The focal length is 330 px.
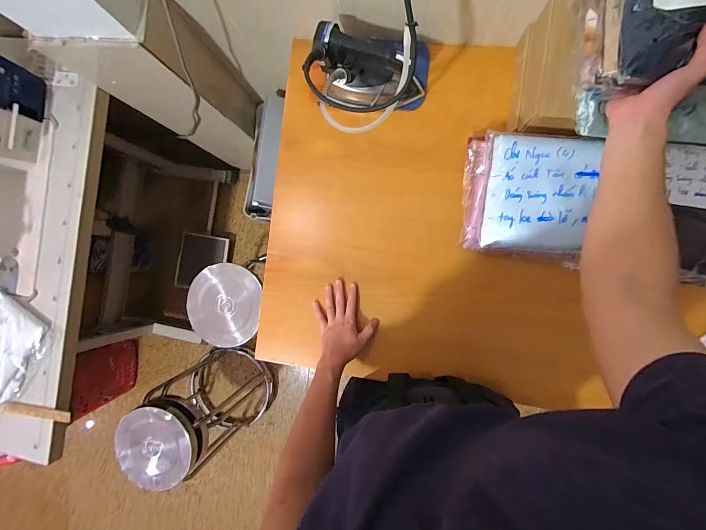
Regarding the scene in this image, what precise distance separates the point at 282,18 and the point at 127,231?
88.4 centimetres

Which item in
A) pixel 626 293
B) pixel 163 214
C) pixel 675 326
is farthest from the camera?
pixel 163 214

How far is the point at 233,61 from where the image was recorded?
0.88 m

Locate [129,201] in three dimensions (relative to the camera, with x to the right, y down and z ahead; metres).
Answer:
(-0.954, -0.272, 1.393)

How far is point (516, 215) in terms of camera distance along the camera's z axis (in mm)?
562

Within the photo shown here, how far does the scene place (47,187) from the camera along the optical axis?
2.789 ft

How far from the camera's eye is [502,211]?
1.860 ft

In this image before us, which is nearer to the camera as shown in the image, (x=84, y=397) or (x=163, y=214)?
(x=84, y=397)

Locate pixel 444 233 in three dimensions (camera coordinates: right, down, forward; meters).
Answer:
(0.201, -0.068, 0.714)

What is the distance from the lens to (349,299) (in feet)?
2.34

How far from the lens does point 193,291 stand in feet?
3.39

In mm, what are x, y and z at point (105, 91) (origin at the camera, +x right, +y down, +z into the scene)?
(-646, -454, 852)

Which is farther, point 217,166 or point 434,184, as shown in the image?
point 217,166

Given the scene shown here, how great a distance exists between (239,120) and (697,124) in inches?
45.13

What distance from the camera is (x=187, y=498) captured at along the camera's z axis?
4.761ft

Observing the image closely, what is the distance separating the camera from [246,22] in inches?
28.67

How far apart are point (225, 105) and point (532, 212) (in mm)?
979

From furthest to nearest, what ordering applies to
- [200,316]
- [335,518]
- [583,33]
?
[200,316]
[583,33]
[335,518]

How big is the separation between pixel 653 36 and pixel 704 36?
2.39 inches

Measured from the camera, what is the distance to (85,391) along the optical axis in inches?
49.10

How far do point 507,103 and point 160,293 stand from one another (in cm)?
162.4

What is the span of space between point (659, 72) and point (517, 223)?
25.4 centimetres

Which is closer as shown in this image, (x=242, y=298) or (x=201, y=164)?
(x=242, y=298)
